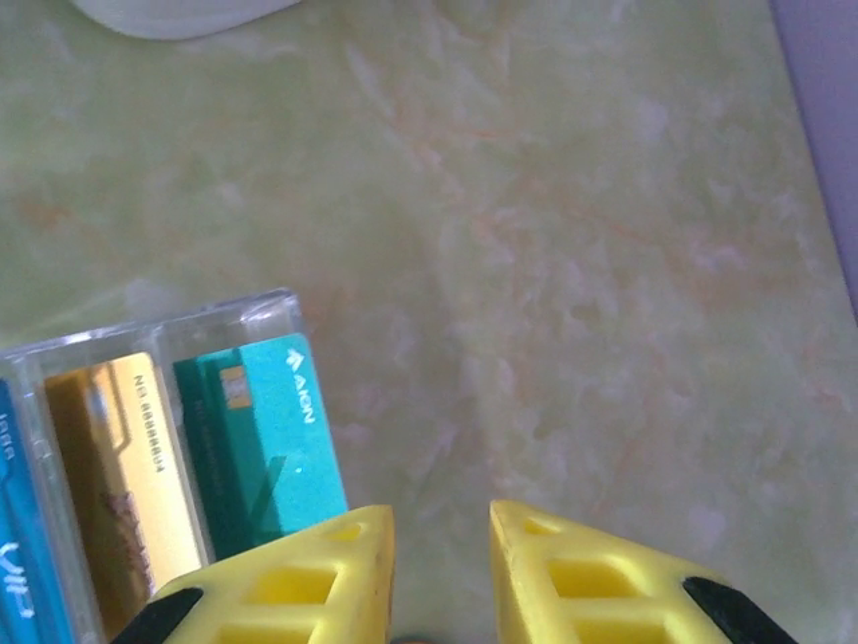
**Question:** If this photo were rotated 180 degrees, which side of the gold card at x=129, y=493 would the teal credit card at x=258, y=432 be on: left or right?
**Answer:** left

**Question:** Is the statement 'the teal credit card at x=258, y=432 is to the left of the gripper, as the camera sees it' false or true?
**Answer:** true

